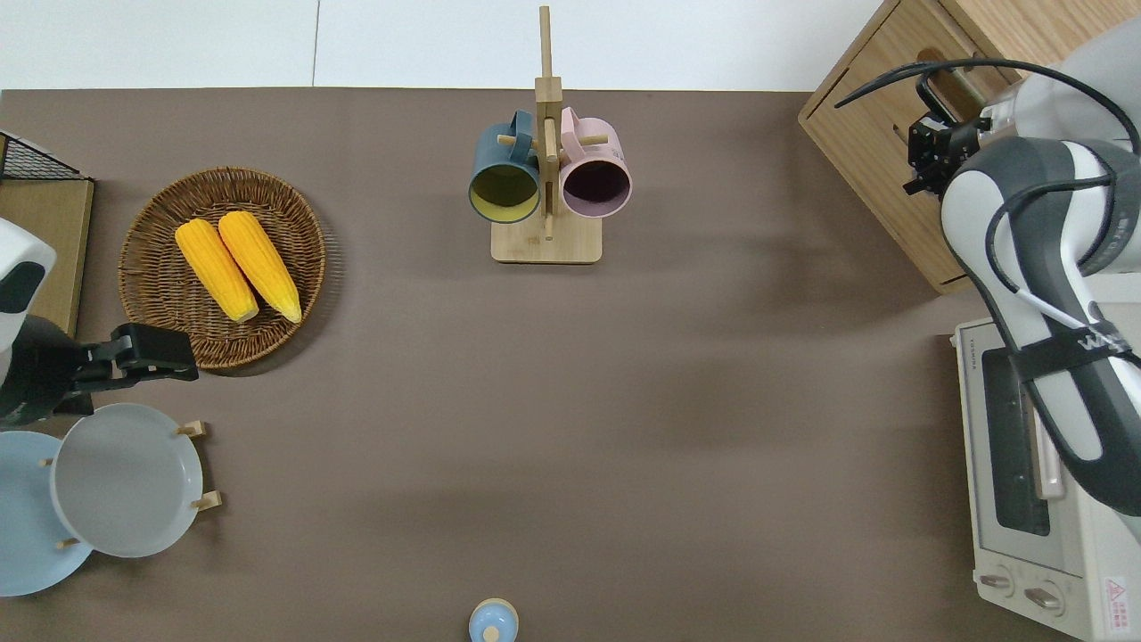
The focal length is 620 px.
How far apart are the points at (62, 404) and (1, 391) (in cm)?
14.6
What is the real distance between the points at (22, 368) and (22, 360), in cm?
0.5
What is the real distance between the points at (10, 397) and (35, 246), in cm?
9.4
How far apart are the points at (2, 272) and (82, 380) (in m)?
0.121
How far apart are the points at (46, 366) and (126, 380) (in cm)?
7.0
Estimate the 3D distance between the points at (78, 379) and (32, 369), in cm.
5.4
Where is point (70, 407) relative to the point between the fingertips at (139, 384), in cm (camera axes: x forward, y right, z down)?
-2.5, -3.7, 1.5
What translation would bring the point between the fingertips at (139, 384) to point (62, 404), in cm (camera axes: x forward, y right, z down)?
-3.2, -3.8, 1.2
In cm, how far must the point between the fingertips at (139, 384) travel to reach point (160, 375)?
6.9
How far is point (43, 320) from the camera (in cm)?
40.3
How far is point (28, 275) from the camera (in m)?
0.347
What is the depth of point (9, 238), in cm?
34.4
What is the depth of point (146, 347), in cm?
43.4
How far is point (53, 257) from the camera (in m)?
0.357
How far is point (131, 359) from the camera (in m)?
0.422
